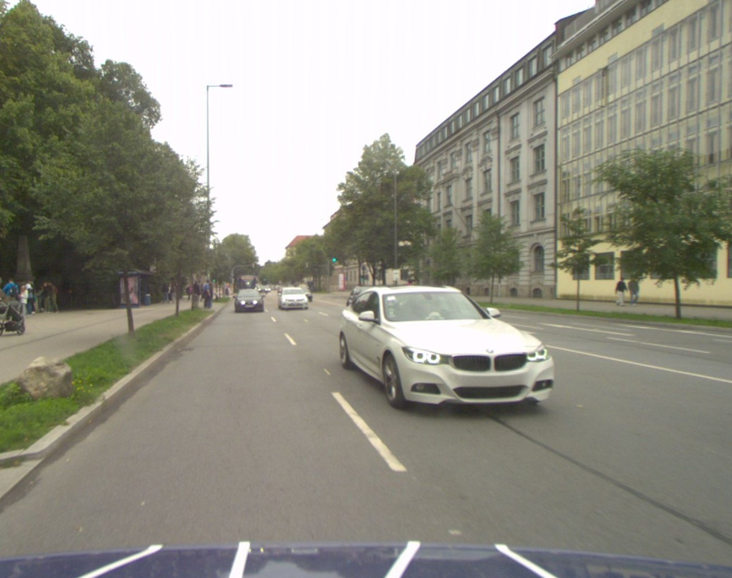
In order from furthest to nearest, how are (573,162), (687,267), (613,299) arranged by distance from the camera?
(573,162) → (613,299) → (687,267)

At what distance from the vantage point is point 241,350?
1248 cm

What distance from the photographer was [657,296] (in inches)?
1435

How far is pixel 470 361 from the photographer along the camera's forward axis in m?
7.08

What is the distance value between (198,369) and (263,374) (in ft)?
4.79

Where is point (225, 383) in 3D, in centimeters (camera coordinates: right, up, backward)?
(-246, -163, -829)

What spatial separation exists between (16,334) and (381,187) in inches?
1994

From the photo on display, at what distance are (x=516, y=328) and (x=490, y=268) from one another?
20.3 meters

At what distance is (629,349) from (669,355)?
84cm

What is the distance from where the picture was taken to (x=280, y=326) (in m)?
18.9

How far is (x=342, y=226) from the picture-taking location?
2397 inches

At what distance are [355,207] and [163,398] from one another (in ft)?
185

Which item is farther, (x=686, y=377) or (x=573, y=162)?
(x=573, y=162)

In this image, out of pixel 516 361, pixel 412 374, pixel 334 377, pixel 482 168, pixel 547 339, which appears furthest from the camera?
pixel 482 168

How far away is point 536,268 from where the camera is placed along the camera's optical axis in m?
49.9

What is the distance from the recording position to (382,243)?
5979 centimetres

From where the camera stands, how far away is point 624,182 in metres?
23.1

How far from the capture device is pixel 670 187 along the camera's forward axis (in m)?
23.2

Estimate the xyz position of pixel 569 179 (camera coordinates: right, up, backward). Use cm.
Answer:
(1489, 849, -4413)

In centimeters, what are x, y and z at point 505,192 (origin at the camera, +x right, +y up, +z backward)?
(1275, 953, -5438)

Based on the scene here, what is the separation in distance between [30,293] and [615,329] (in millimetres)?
24094

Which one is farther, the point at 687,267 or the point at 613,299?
the point at 613,299

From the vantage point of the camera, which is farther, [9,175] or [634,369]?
[9,175]
